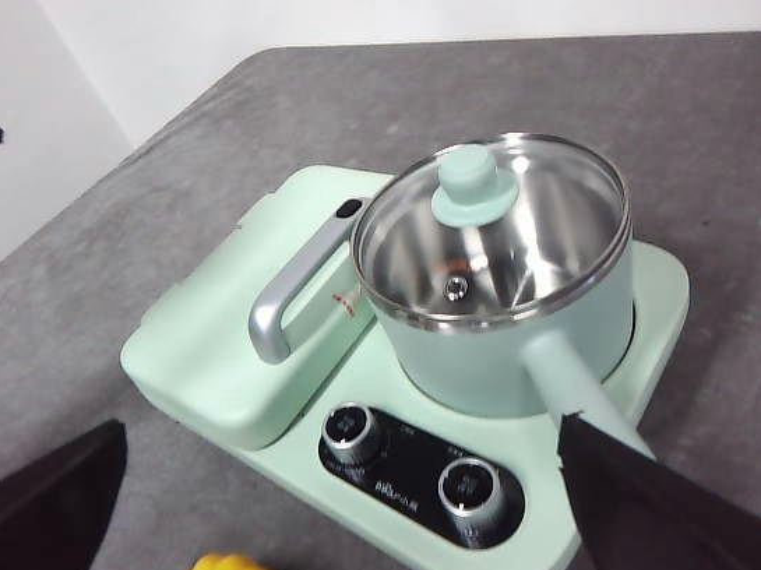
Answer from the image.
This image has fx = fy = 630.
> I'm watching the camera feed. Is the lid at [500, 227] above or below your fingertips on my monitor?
Above
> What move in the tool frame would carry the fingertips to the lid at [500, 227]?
0.088 m right, 0.024 m down, 0.237 m forward
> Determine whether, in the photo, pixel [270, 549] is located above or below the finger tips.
Below
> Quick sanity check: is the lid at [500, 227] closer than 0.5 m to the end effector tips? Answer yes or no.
Yes
